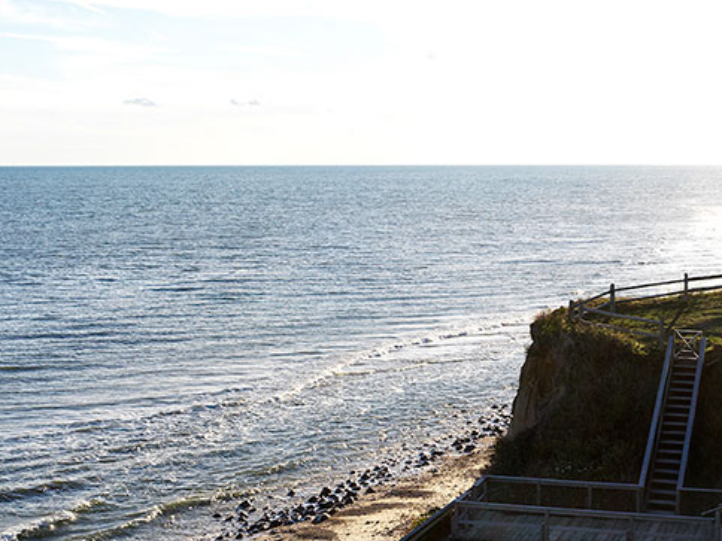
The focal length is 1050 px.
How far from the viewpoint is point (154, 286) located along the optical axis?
7904 centimetres

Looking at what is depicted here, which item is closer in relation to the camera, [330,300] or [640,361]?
[640,361]

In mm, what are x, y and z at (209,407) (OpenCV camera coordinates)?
(-6417, 5834, 44204)

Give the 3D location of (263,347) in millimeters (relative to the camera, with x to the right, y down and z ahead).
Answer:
(-5277, 4217, 56455)

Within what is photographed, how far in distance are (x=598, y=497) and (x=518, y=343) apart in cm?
3954

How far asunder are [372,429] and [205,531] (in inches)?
477

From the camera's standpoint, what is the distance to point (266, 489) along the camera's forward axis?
35.2 meters

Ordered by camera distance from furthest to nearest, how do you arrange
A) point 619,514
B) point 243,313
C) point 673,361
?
1. point 243,313
2. point 673,361
3. point 619,514

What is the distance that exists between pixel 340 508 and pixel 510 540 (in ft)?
52.9

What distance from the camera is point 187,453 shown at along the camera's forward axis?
126 feet

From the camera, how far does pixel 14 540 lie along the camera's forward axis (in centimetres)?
3009

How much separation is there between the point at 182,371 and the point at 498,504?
34.4m

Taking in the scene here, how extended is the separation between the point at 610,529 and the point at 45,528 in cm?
1975

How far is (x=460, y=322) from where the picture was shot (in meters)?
64.6

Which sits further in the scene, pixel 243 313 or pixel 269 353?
pixel 243 313

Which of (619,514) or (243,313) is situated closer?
(619,514)

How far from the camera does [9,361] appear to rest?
51474 millimetres

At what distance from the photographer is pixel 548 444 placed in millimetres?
23113

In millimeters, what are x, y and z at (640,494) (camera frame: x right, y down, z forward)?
(4989, 4004, 18624)

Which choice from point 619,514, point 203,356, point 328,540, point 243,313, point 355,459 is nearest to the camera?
point 619,514

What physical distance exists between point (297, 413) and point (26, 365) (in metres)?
15.0

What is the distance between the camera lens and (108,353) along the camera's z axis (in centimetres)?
5433

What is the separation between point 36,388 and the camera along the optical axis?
46.4m
